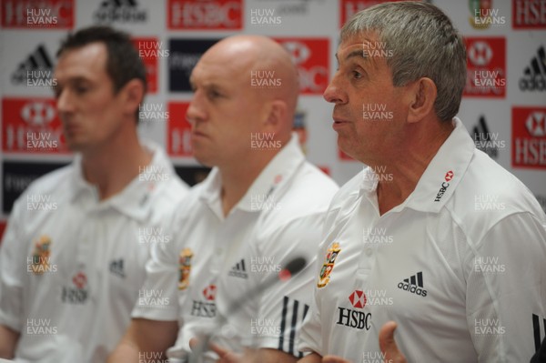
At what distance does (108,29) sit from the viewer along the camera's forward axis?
6.36 meters

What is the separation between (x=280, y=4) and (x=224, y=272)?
1.68m

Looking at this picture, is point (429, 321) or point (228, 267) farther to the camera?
point (228, 267)

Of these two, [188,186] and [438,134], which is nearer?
[438,134]

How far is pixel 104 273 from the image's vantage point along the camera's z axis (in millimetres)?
5855

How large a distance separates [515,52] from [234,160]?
3.34 ft

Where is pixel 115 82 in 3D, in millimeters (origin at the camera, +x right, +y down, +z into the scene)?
(-652, -410, 6262)

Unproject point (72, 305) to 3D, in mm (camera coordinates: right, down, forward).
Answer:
(-785, 484, 5930)

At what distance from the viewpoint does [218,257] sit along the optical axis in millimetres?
4969

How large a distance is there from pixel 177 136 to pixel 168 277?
5.30 feet

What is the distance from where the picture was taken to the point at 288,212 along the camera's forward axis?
478cm

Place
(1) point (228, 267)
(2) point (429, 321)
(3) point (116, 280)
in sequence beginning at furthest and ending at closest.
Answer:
(3) point (116, 280), (1) point (228, 267), (2) point (429, 321)

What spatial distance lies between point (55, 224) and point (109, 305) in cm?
58

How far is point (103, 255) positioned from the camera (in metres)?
5.92

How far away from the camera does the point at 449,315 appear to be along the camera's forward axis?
3.57 metres

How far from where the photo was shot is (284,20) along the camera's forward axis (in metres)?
6.20

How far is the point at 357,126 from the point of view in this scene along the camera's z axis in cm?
393

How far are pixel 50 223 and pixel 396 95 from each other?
2697 millimetres

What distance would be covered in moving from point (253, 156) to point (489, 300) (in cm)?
175

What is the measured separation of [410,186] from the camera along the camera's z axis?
152 inches

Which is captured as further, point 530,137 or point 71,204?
point 71,204

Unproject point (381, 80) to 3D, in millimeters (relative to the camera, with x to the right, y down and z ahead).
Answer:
(279, -259, 3885)

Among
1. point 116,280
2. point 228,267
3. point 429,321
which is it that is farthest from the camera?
point 116,280
